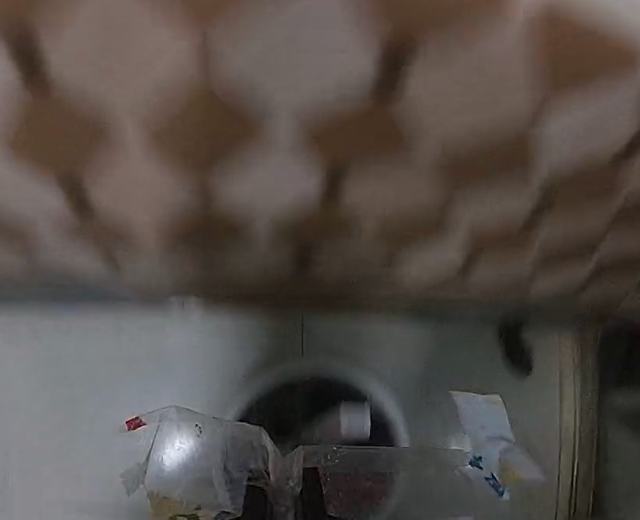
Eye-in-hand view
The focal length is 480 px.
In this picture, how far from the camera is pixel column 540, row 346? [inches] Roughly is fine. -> 35 inches or so.
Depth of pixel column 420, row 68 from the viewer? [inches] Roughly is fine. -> 7 inches or so.
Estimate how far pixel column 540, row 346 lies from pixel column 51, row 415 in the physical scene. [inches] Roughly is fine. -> ~36 inches
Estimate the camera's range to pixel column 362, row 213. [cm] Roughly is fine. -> Roughly 28 centimetres from the viewpoint.
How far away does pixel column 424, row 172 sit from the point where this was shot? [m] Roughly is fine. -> Estimated at 0.24 metres.
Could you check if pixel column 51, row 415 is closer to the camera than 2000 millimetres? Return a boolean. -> True
